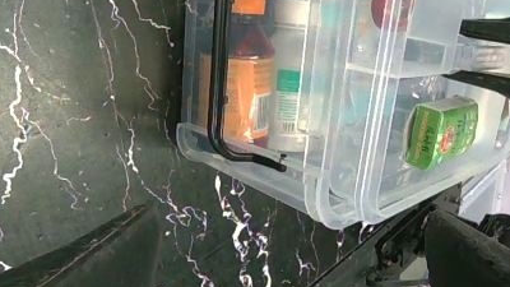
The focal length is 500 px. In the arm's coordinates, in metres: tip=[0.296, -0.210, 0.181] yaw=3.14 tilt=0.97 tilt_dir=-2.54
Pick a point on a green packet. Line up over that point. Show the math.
Green packet: pixel (441, 129)
Where the gripper would land: (42, 111)
Offset right in the image ~ 0.145 m
Offset up in the image ~ -0.016 m
Image right, in the arm's axes = (cos(yaw), sin(yaw)) = (cos(3.14), sin(3.14)) = (-1.000, 0.002)
Image up, in the arm's axes = (-sin(yaw), cos(yaw)) = (-0.002, -1.000)
Move = offset right * image right + offset up * image up = 0.145 * (-1.000, 0.002) + (-0.016) * (-0.002, -1.000) = (-0.145, 0.016) m
New position = tip + move = (0.296, -0.210) + (-0.145, 0.016) = (0.151, -0.194) m
Distance to move = sqrt((-0.145)**2 + 0.016**2) = 0.146 m
Lined up before moving (within 0.02 m)? 0.146 >= 0.02, so no
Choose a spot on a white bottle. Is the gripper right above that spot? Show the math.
White bottle: pixel (292, 12)
Where the gripper would land: (42, 111)
Offset right in the image ~ 0.128 m
Offset up in the image ~ 0.040 m
Image right, in the arm's axes = (cos(yaw), sin(yaw)) = (cos(3.14), sin(3.14)) = (-1.000, 0.002)
Image up, in the arm's axes = (-sin(yaw), cos(yaw)) = (-0.002, -1.000)
Move = offset right * image right + offset up * image up = 0.128 * (-1.000, 0.002) + 0.040 * (-0.002, -1.000) = (-0.128, -0.040) m
New position = tip + move = (0.296, -0.210) + (-0.128, -0.040) = (0.168, -0.250) m
Distance to move = sqrt((-0.128)**2 + (-0.040)**2) = 0.134 m
Lined up (within 0.02 m)? 0.134 >= 0.02, so no
